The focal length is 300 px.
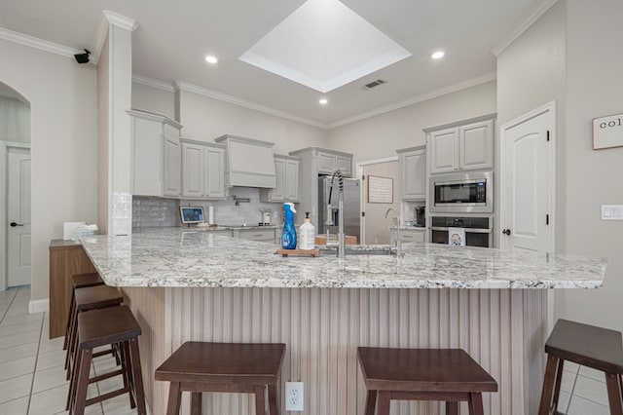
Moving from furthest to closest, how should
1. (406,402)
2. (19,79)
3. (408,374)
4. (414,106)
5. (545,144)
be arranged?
(414,106) > (19,79) > (545,144) > (406,402) > (408,374)

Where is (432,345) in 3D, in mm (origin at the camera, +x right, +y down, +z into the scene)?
(510, 580, 1254)

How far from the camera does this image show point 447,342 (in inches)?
49.3

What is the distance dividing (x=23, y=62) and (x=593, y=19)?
548 cm

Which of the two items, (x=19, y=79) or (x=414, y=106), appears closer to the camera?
(x=19, y=79)

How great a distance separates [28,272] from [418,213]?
6101 mm

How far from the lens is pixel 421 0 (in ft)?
8.92

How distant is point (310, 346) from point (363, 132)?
16.8ft

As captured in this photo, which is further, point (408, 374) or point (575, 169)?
point (575, 169)

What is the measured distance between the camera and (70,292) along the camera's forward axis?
2822mm

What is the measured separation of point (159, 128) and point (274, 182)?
2166mm

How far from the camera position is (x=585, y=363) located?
1232 mm

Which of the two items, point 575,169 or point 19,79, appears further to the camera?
point 19,79

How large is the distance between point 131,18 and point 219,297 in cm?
313

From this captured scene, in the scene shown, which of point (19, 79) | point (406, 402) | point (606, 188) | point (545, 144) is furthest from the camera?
point (19, 79)

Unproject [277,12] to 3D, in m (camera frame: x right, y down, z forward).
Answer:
(-0.33, -1.89, 2.89)

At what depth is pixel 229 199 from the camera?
5.07 meters

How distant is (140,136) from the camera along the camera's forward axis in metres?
3.25

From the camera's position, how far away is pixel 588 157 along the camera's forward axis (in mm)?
2381

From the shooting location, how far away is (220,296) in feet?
4.26

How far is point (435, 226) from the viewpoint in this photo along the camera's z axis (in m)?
4.26

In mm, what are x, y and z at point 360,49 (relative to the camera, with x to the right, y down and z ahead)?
(643, -2070, 3896)

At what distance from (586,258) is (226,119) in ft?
15.8
